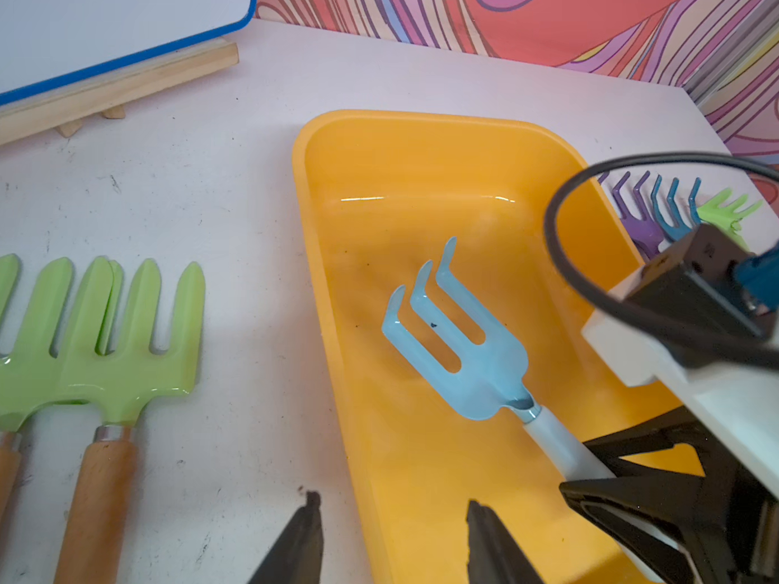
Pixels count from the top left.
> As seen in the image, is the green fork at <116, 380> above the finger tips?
Yes
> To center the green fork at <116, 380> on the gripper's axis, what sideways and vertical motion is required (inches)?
Left 6.0 in; down 1.4 in
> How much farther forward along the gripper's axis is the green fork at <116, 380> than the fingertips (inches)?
4.2 in
